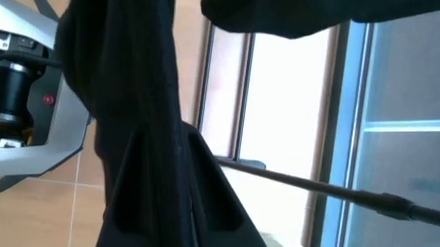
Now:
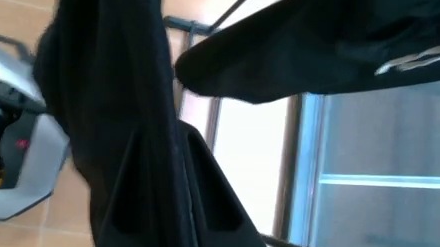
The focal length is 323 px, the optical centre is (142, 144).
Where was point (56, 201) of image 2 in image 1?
[87, 156]
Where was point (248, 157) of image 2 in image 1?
[283, 104]
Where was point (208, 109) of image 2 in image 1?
[239, 55]
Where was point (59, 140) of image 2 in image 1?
hidden
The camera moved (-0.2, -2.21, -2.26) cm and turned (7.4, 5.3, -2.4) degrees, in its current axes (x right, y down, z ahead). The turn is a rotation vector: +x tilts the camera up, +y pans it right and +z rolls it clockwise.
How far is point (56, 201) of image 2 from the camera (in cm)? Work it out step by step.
Match in image 1: (87, 156)
Lens distortion: small
With the camera's turn undone = (87, 156) rotated by (-7.4, -5.3, 2.4) degrees = (53, 196)
Shift in y = 196 - 201 = -5 px, too small to triangulate
Depth by eye ≈ 118.8 cm
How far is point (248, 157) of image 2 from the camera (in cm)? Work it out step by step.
Match in image 1: (283, 104)
Lens distortion: small
With the camera's turn undone = (283, 104) rotated by (-7.4, -5.3, 2.4) degrees = (249, 152)
Shift in y = 152 - 157 = -5 px, too small to triangulate
Depth by eye ≈ 131.2 cm
